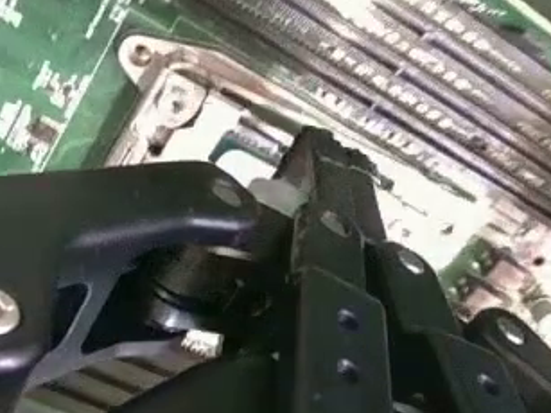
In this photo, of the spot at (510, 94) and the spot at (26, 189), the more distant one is the spot at (510, 94).
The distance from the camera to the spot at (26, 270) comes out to 77mm.
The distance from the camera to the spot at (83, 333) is 96mm.
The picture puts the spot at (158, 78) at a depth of 165mm.
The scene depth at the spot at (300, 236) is 112mm.
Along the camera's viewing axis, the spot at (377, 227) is 131mm out.
